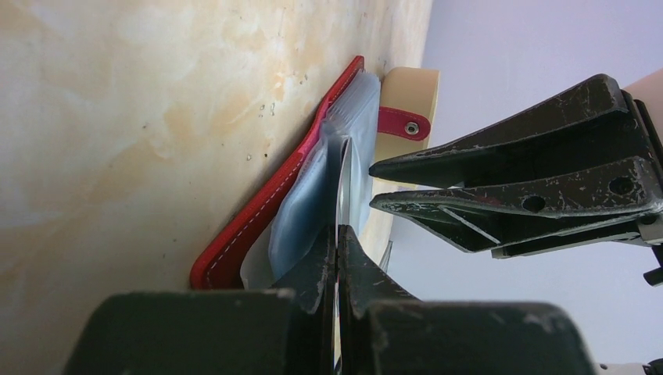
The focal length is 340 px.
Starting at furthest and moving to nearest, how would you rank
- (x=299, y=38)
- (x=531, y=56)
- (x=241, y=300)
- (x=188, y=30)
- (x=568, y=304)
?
(x=568, y=304) → (x=531, y=56) → (x=299, y=38) → (x=188, y=30) → (x=241, y=300)

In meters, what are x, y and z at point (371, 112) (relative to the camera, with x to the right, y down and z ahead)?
(0.019, -0.042, 0.186)

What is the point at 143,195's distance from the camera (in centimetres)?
6.7

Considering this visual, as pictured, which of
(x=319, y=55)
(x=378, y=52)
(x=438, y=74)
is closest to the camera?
(x=319, y=55)

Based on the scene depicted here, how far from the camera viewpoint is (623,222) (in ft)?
0.516

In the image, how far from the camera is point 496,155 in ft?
0.589

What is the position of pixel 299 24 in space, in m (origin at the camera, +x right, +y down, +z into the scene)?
(-0.013, -0.057, 0.117)

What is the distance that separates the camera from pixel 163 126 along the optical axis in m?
0.069

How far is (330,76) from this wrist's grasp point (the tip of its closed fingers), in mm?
72

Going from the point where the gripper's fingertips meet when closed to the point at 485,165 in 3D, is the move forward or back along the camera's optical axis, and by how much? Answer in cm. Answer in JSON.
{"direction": "forward", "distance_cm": 3.7}

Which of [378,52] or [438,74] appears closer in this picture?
[378,52]

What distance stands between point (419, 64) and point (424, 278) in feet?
1.563

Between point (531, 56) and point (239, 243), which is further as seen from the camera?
point (531, 56)

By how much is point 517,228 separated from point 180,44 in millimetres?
186

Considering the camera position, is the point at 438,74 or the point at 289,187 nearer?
the point at 289,187

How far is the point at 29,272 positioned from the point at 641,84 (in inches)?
9.14

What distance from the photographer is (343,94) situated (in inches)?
6.70

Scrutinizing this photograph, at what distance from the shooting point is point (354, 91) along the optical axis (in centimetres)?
17.6

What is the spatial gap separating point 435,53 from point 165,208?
2.313 feet

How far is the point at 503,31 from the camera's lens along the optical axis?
637 mm

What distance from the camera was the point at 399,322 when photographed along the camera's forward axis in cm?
3.1

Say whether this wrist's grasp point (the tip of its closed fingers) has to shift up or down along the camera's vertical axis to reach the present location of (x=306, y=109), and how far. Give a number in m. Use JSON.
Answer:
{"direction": "up", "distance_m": 0.051}

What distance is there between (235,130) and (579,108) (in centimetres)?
15.9

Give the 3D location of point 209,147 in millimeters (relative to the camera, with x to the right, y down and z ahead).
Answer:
(-32, -10, 84)

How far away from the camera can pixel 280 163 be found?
0.411 feet

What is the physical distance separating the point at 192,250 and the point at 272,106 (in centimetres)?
5.2

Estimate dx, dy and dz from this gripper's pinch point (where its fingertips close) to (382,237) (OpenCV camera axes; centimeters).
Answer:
(7.7, 6.5, 42.0)
